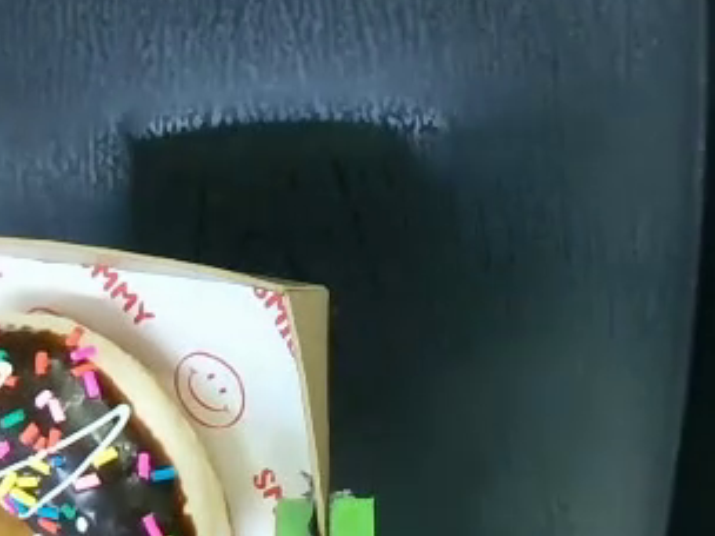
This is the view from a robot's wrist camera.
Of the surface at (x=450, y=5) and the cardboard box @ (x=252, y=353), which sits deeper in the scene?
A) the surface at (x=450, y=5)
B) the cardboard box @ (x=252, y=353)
A
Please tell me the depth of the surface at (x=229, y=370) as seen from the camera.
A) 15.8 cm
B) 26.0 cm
A
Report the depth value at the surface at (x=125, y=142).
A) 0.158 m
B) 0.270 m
B
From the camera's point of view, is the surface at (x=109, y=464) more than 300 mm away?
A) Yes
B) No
B
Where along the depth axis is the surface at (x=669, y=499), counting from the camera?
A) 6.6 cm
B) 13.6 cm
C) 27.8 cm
C
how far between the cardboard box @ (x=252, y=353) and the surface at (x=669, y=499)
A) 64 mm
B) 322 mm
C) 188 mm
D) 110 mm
C
